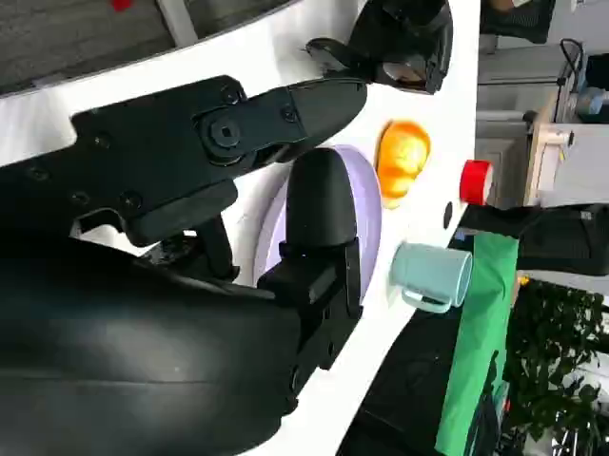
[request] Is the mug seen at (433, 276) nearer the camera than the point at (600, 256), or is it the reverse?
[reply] mug seen at (433, 276)
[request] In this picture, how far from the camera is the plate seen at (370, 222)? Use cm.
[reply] 40.6
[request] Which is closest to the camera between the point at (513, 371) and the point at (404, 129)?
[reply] point at (404, 129)
